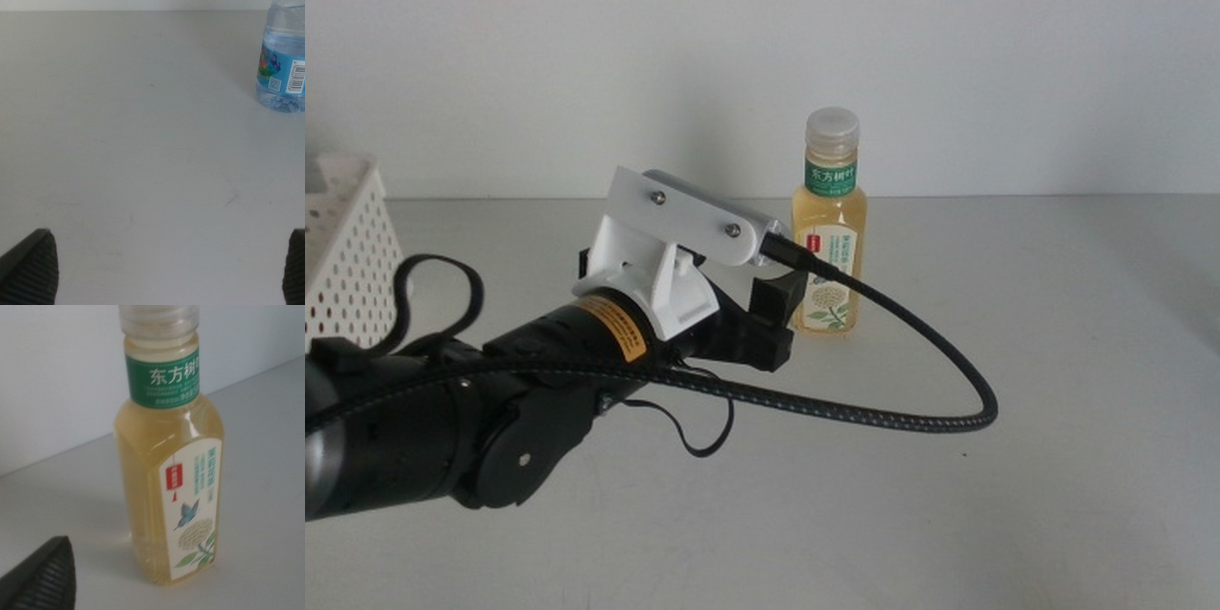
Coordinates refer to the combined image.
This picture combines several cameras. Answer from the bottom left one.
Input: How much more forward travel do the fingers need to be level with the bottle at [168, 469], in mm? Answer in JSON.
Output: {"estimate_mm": 117}
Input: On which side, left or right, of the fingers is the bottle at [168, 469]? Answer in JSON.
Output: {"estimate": "left"}
